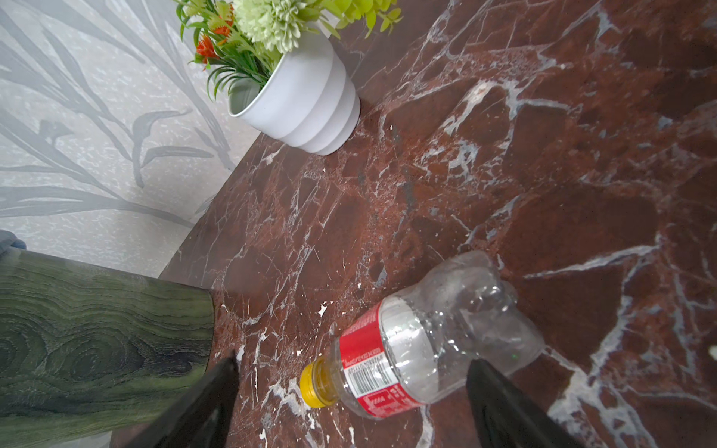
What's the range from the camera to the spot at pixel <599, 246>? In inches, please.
Somewhere near 5.5in.
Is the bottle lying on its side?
Yes, the bottle is lying on its side.
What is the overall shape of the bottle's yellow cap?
A short cylinder
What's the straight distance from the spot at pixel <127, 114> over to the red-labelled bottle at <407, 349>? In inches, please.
Roughly 23.2in.
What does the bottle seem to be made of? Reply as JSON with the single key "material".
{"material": "clear plastic"}
